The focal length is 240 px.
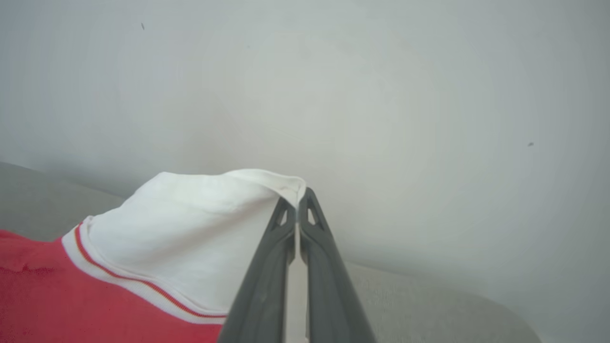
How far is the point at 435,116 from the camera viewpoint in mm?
311

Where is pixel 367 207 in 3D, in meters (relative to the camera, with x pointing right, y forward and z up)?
(0.107, 0.404, -0.034)

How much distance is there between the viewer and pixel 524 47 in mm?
253

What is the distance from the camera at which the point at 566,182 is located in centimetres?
31.9

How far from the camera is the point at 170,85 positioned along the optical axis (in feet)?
1.176

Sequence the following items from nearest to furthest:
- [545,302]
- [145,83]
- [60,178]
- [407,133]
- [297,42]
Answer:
[297,42]
[407,133]
[145,83]
[545,302]
[60,178]

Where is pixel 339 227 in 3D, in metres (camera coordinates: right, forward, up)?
(0.064, 0.437, -0.076)

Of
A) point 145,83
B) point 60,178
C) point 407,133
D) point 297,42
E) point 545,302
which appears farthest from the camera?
point 60,178

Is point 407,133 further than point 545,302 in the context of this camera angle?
No

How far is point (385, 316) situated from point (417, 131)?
257mm

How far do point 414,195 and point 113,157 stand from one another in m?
0.573

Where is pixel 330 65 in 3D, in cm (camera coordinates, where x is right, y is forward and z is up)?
(3.2, 30.4, 16.2)

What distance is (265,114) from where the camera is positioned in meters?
0.355

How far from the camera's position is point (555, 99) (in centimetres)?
27.2

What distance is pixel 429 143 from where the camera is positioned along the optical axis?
33.1 cm

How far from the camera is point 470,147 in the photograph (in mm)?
323

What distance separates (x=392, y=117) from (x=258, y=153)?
0.217m

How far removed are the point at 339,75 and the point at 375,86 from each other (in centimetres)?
5.0

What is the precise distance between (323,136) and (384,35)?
0.484 feet

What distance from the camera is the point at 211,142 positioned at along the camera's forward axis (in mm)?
397

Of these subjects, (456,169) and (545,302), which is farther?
(545,302)

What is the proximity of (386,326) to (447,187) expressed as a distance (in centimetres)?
22.5

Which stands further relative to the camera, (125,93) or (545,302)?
(545,302)
